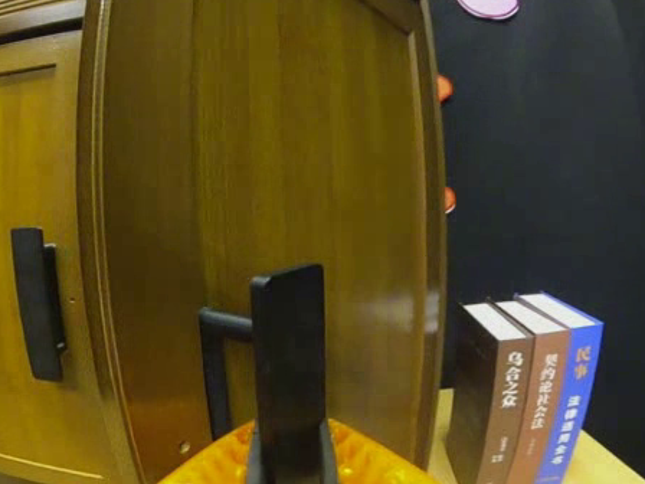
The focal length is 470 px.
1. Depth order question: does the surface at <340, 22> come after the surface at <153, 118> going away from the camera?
Yes.
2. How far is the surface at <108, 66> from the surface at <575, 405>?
Approximately 20.7 inches.
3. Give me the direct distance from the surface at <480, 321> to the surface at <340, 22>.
Approximately 15.2 inches.
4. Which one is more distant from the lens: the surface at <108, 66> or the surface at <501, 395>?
The surface at <501, 395>.
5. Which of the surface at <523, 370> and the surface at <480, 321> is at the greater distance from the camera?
The surface at <480, 321>.
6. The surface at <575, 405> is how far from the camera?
Approximately 16.5 inches.
